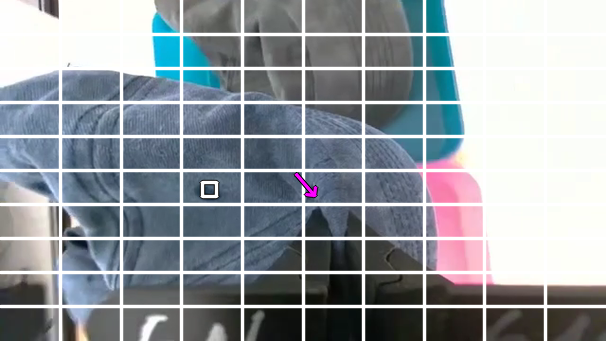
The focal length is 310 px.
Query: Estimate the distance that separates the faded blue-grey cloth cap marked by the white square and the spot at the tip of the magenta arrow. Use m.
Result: 0.044 m
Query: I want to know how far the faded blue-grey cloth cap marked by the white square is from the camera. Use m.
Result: 0.122 m
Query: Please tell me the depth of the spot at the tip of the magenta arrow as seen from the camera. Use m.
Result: 0.105 m
